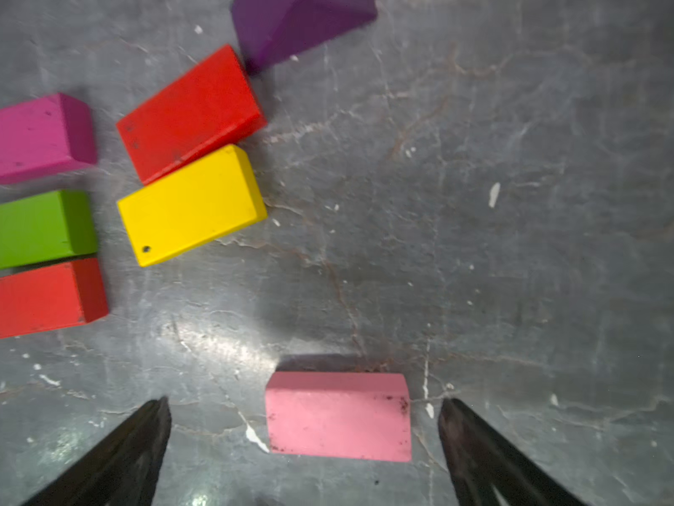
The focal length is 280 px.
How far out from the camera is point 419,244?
0.125 m

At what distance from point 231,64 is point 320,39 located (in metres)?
0.038

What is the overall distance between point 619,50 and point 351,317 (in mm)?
134

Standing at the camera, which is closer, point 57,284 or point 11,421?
point 57,284

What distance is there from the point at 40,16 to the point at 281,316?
0.603ft

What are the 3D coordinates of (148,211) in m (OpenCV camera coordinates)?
(-0.083, -0.017, 0.114)

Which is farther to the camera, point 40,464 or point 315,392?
point 40,464

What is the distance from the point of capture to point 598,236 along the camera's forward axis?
0.120m

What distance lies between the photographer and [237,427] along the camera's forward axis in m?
0.139

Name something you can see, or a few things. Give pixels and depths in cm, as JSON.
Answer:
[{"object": "purple triangle", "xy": [303, 26], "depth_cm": 10.5}, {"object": "worktop", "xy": [215, 346], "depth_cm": 13.5}, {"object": "pink block", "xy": [337, 416], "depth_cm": 12.0}]

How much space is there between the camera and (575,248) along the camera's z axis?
0.398ft

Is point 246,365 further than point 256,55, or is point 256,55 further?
point 246,365

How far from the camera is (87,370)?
141mm

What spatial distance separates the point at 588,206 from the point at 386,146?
7.9 cm

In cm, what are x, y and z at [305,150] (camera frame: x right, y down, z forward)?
(-1.5, -4.2, 12.4)

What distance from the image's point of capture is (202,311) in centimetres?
13.3

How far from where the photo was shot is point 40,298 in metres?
0.122

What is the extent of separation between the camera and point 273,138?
0.124 meters
